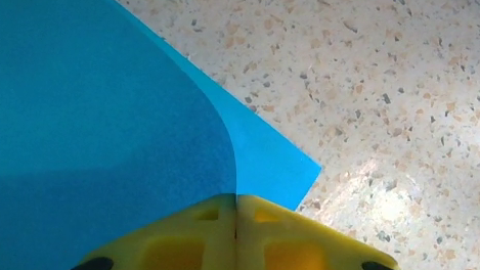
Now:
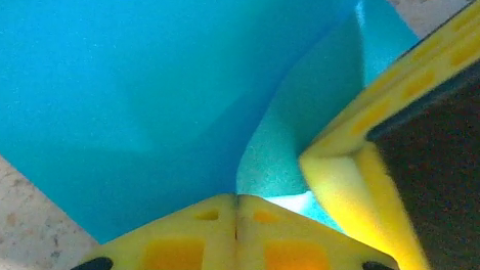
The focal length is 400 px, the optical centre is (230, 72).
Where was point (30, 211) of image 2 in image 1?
out of view
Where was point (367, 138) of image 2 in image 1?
moved
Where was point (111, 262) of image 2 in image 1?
on the gripper
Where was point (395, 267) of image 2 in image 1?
on the gripper
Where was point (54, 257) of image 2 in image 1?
out of view
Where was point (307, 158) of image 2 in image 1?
moved
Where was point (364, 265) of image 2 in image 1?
on the gripper
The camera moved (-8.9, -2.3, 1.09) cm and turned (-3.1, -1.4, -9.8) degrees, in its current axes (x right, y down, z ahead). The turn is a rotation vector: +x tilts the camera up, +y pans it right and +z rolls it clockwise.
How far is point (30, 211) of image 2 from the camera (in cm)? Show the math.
Match in image 1: out of view, so can't triangulate
Depth by eye ≈ 8.9 cm
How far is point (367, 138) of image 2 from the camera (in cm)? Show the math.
Match in image 1: it moved, so can't triangulate
Depth by eye ≈ 6.8 cm
